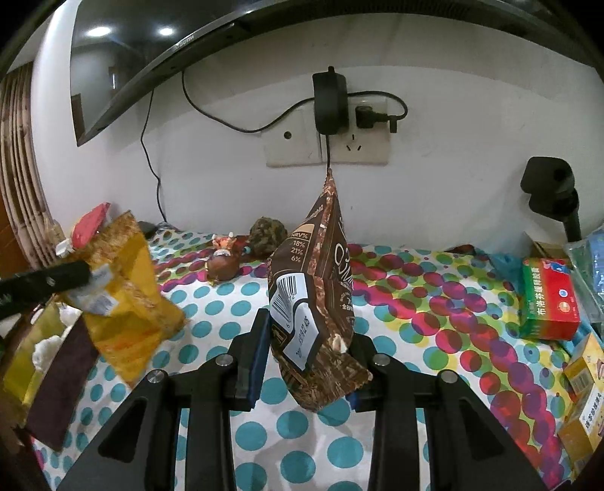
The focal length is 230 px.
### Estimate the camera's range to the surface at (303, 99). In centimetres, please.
Around 24.6 cm.

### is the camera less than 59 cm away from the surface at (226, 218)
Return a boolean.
True

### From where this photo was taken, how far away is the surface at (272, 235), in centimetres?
Around 30.8 cm.

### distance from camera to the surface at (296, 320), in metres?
Around 0.087 m.

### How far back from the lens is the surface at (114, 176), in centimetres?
Around 47.6 cm.

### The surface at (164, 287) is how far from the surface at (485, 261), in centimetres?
Around 46.4 cm.

